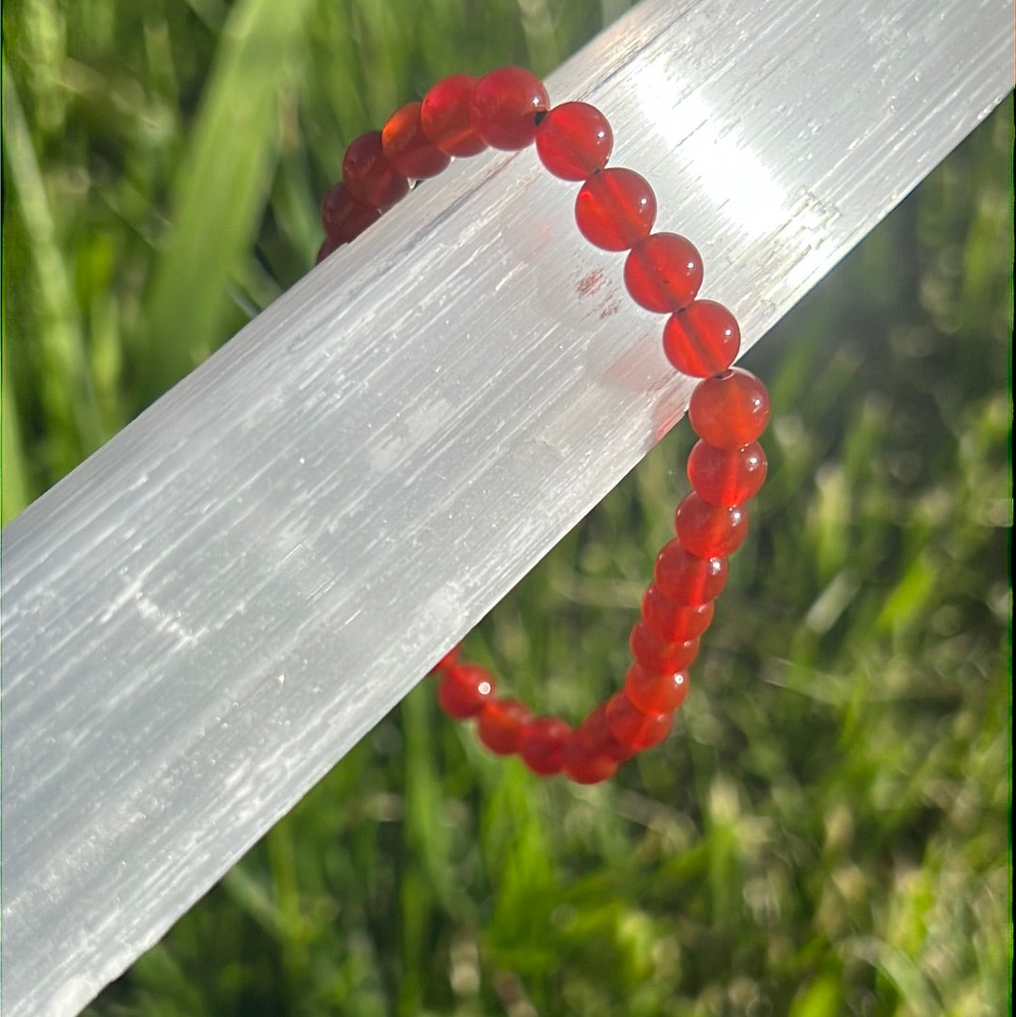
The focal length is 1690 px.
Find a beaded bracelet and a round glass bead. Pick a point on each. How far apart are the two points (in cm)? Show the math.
Beaded bracelet: at (689, 352), depth ≈ 15.8 cm
Round glass bead: at (615, 209), depth ≈ 15.4 cm
Offset in the image plane ≈ 1.5 cm
Depth offset = 15.8 − 15.4 = 0.4 cm
Distance = √(offset in the image plane² + depth offset²) = √(1.5² + 0.4²) = 1.6 cm
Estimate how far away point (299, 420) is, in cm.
14.7
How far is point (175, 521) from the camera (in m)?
0.14
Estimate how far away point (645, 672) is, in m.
0.18
